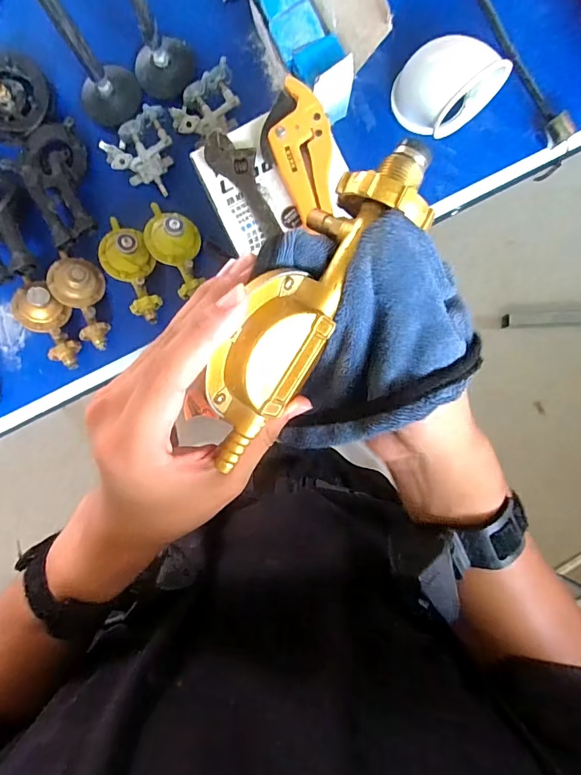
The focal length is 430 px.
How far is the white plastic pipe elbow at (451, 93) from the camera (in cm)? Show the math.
Endpoints: (484, 42), (408, 131)
Actual span ≈ 16.5 cm
Span in the image = √((484 − 408)² + (131 − 42)²) = 117 px
Distance from the camera = focal length × actual span ÷ span in the image = 430 × 16.5 ÷ 117 = 60.6 cm
